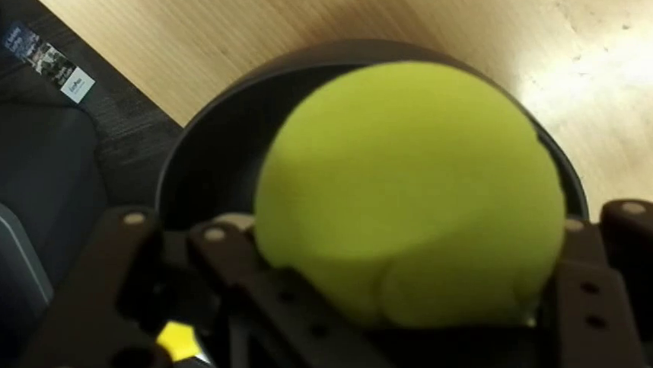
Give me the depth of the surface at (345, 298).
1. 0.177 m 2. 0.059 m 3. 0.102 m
3.
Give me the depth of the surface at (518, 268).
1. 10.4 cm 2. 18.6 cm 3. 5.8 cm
1.
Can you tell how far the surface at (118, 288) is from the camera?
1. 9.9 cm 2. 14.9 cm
1.
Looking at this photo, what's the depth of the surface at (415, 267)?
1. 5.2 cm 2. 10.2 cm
2.
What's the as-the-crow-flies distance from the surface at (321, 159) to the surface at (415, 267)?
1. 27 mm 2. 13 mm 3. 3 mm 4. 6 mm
1.
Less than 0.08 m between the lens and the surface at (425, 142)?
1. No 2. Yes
1.
